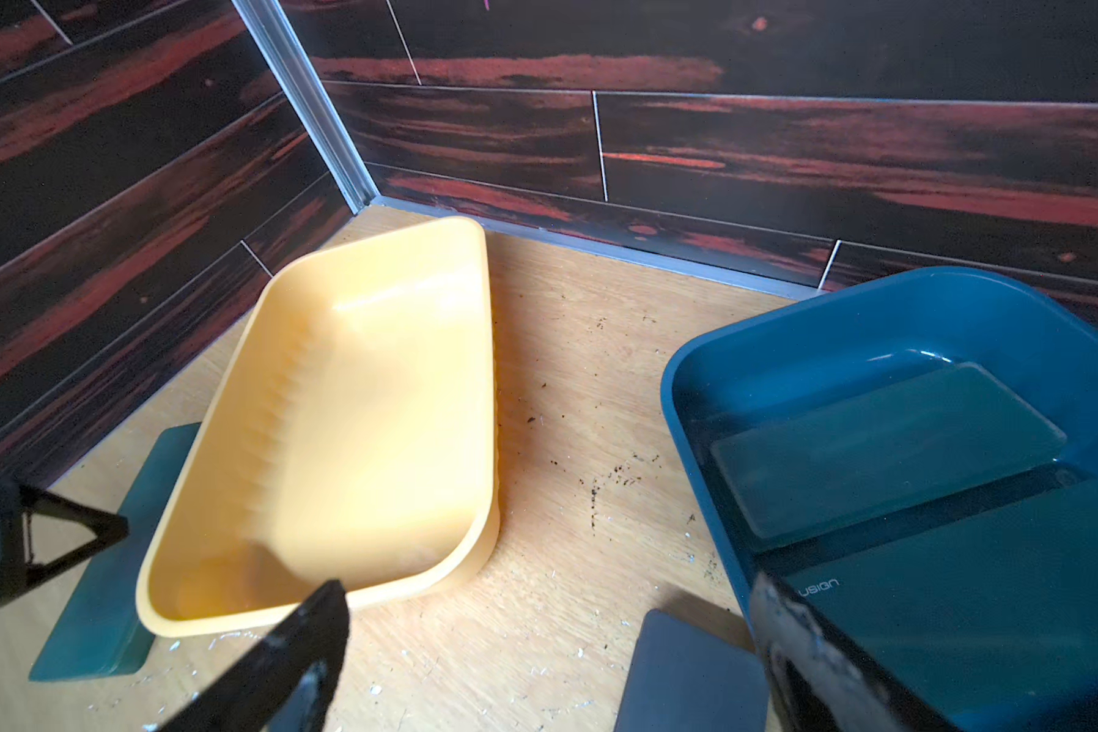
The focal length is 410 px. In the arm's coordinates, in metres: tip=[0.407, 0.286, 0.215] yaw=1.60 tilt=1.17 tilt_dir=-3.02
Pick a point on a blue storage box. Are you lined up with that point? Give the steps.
Blue storage box: pixel (834, 331)
Going straight down, the gripper lands at: (614, 684)
Error right in the image: about 0.180 m
Error up in the image: about 0.188 m
Image right, in the arm's axes = (cos(yaw), sin(yaw)) = (cos(1.60), sin(1.60)) = (-0.029, 1.000)
Image up, in the arm's axes = (-sin(yaw), cos(yaw)) = (-1.000, -0.029)
Move = error right * image right + error up * image up = 0.180 * (-0.029, 1.000) + 0.188 * (-1.000, -0.029) = (-0.193, 0.175) m
New position = tip + move = (0.407, 0.286) + (-0.193, 0.175) = (0.214, 0.461) m
Length of the move = sqrt((-0.193)^2 + 0.175^2) = 0.261 m
Lined up (within 0.02 m)? 0.261 >= 0.02, so no
